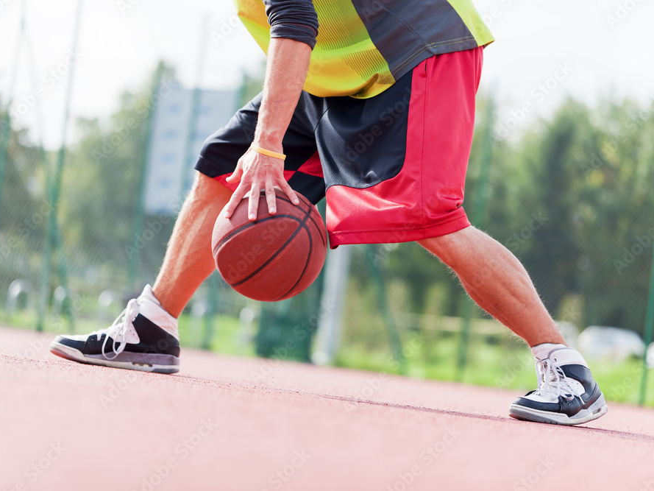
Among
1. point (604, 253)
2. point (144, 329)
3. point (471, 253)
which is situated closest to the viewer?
point (471, 253)

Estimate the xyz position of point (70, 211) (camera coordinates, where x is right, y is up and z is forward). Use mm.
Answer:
(-3318, 437, 8865)

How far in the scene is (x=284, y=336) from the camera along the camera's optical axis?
24.9 feet

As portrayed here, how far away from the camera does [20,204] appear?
26.3ft

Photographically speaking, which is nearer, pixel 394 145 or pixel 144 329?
pixel 394 145

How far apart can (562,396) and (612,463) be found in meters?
0.81

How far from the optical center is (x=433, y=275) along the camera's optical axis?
648 inches

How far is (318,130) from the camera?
260cm

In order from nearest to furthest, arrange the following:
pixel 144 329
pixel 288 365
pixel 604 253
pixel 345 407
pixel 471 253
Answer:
pixel 345 407 < pixel 471 253 < pixel 144 329 < pixel 288 365 < pixel 604 253

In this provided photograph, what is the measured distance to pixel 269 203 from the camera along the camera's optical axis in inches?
86.8

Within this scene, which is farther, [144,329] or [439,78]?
[144,329]

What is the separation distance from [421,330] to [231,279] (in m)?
9.56

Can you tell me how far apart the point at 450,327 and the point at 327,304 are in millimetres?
4617

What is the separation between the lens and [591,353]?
381 inches

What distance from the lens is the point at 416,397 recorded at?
401 centimetres

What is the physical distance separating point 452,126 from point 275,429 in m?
1.25

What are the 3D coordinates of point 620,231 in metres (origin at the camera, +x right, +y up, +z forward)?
(3.58, 0.17, 8.36)

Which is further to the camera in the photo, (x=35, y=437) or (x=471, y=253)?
(x=471, y=253)

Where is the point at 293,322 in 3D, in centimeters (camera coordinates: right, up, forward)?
(-37, -86, 762)

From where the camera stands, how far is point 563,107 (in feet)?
63.2

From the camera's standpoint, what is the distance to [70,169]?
8.46 m

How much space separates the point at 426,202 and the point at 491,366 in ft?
21.5

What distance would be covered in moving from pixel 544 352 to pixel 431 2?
129 centimetres
